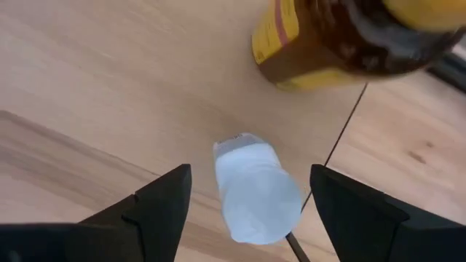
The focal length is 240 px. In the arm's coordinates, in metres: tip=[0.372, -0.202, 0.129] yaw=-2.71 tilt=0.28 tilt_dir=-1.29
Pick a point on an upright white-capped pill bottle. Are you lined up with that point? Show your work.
Upright white-capped pill bottle: at (256, 191)
Where the gripper would land: (253, 171)
Offset right in the picture ≈ 0.001 m
Offset up in the picture ≈ -0.009 m
Picture right, in the arm's axes = (cos(yaw), sin(yaw)) = (cos(-2.71), sin(-2.71)) = (-0.908, -0.418)
Picture up, in the arm's axes = (-sin(yaw), cos(yaw)) = (0.418, -0.908)
Move = offset right × picture right + offset up × picture up = 0.001 × (-0.908, -0.418) + (-0.009) × (0.418, -0.908) = (-0.005, 0.008) m
Goal = tip + move = (0.372, -0.202) + (-0.005, 0.008) = (0.367, -0.194) m
Distance to move = √((-0.005)² + 0.008²) = 0.009 m
Lined up (within 0.02 m)? 0.009 < 0.02, so yes
